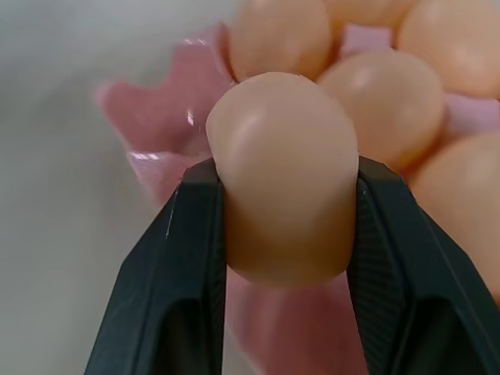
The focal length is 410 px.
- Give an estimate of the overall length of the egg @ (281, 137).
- ~0.044 m.
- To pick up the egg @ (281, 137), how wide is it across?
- ~0.025 m.
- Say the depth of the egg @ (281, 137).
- ~0.075 m.
